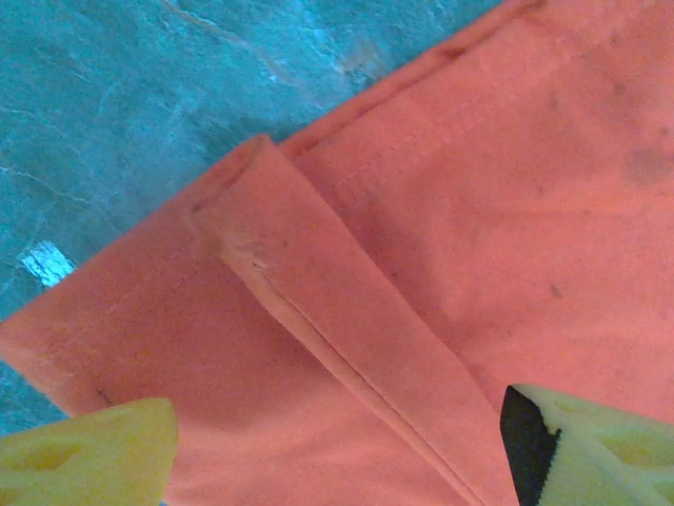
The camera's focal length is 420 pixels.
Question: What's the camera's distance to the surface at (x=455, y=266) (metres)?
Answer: 0.127 metres

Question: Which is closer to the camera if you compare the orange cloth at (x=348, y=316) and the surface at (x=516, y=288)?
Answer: The orange cloth at (x=348, y=316)

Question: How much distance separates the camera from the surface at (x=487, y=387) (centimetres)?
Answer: 13.9 centimetres

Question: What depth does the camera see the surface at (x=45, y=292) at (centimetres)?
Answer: 10.6 centimetres

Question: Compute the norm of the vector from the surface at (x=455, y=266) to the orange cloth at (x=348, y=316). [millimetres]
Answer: 39 millimetres

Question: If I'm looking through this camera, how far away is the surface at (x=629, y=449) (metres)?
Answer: 0.071 metres

